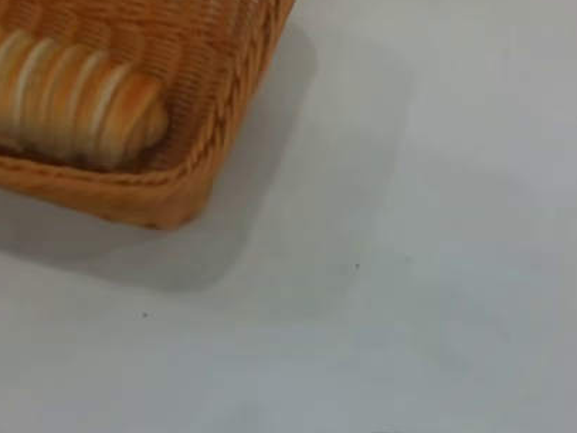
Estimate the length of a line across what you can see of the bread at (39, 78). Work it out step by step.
Real span ≈ 6.0 cm
Edge pixels: (23, 148), (49, 39)
Span in pixels = √((49 - 23)² + (148 - 39)²) = 112 px
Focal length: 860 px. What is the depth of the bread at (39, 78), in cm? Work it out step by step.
Depth = focal length · real span / span in pixels = 860 · 6.0 / 112 = 46.1 cm
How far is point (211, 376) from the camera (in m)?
0.438
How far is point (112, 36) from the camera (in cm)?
52.3
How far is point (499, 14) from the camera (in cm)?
53.8
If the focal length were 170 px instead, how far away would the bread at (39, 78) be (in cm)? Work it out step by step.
Depth = focal length · real span / span in pixels = 170 · 6.0 / 112 = 9.1 cm
